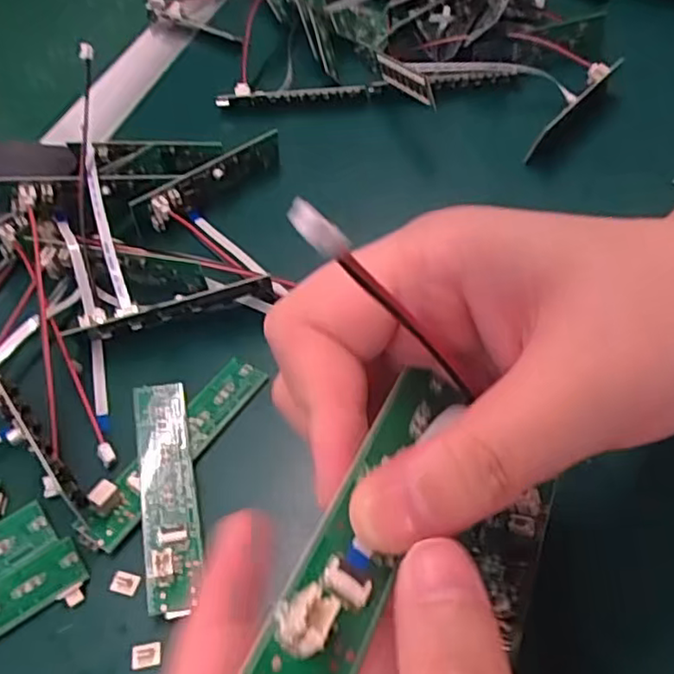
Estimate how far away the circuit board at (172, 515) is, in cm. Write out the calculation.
Opposite edges: (162, 384), (177, 618)
Actual size ≈ 7.8 cm
Size in pixels = √((177 - 162)² + (618 - 384)²) = 234 px
Focal length ≈ 660 px
Depth = focal length · actual size / size in pixels = 660 · 7.8 / 234 = 22.0 cm
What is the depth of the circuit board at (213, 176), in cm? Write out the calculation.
Opposite edges: (133, 222), (278, 148)
Actual size ≈ 7.9 cm
Size in pixels = √((278 - 133)² + (222 - 148)²) = 163 px
Depth = focal length · actual size / size in pixels = 660 · 7.9 / 163 = 32.0 cm
